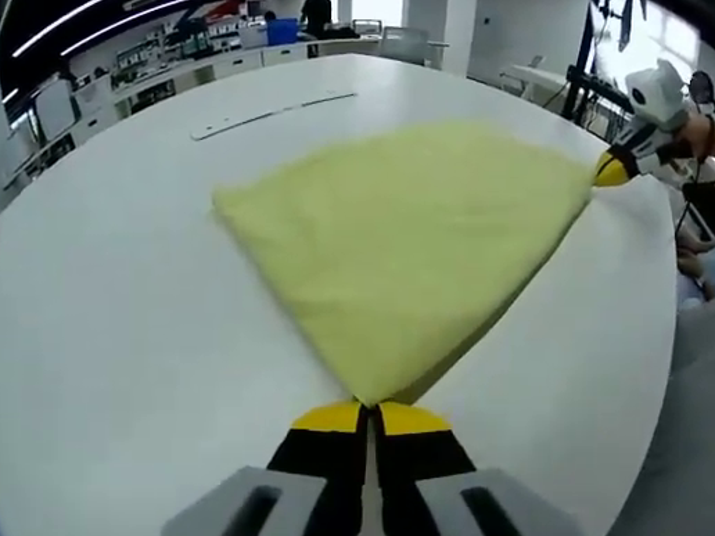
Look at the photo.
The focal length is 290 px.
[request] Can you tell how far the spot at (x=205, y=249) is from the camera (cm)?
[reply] That's 19.9 cm.
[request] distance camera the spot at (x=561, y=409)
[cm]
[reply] The depth is 11.7 cm.
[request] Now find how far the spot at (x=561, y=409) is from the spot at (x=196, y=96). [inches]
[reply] ~35.6 in
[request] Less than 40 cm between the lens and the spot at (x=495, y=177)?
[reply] yes
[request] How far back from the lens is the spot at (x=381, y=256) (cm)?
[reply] Somewhere near 18.4 cm.
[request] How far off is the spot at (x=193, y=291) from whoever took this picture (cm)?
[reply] Roughly 17.3 cm from the viewpoint.
